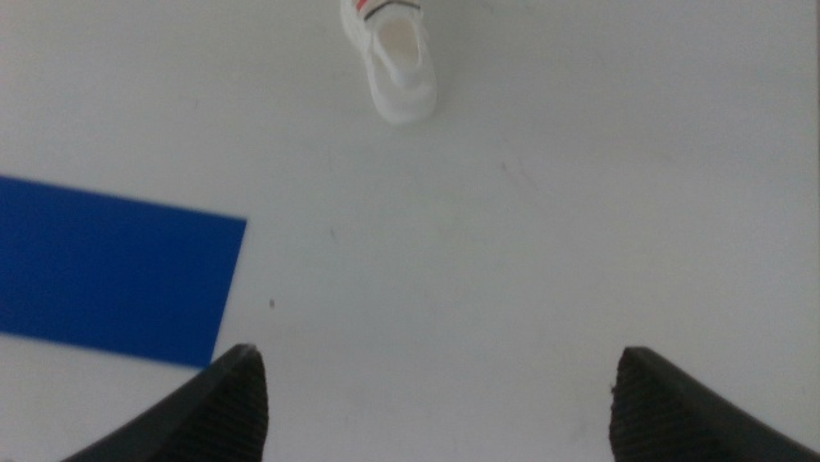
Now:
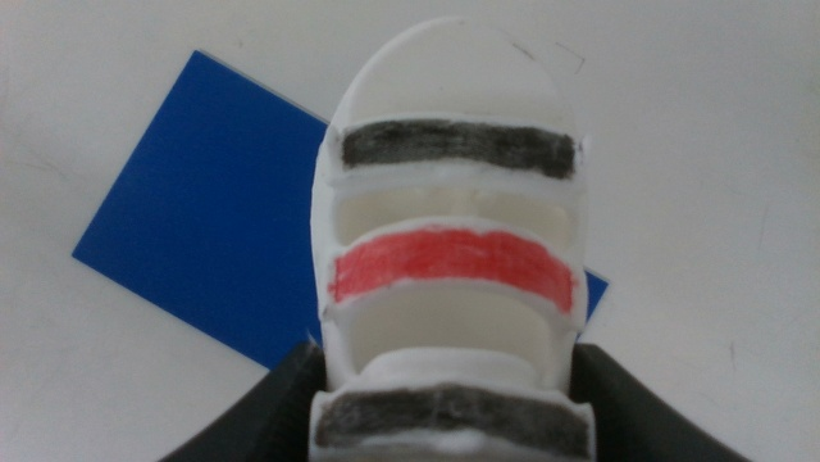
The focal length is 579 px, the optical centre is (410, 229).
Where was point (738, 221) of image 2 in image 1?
[334, 164]
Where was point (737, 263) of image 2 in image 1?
[340, 186]
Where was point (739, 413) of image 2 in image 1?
[365, 269]
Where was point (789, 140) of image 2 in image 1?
[350, 112]
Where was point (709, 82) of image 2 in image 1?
[295, 95]
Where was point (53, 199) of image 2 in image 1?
out of view
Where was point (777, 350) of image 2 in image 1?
[377, 227]
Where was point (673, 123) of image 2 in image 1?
[281, 123]
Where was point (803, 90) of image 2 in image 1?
[351, 84]
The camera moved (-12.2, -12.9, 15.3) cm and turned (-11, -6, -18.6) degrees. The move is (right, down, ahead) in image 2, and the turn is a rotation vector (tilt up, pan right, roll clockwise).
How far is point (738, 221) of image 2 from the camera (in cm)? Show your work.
Match in image 1: (334, 164)
Lens distortion: small
With the camera's turn undone = (334, 164) rotated by (11, 6, 18.6) degrees = (436, 38)
Disparity in x = 436 − 738 = -302 px
Pixels from centre = 436 − 410 = 26 px
Depth = (focal length × move right − pixels from centre × move ahead) / disparity = (579 × (-12.2) − 26 × 15.3) / (-302) = (-7063.8 − 397.8) / (-302) = -7461.6 / (-302) = 24.7 cm
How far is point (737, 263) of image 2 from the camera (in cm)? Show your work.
Match in image 1: (340, 186)
Lens distortion: small
With the camera's turn undone = (340, 186) rotated by (11, 6, 18.6) degrees = (435, 63)
Disparity in x = 435 − 737 = -302 px
Pixels from centre = 435 − 410 = 25 px
Depth = (focal length × move right − pixels from centre × move ahead) / disparity = (579 × (-12.2) − 25 × 15.3) / (-302) = (-7063.8 − 382.5) / (-302) = -7446.3 / (-302) = 24.7 cm
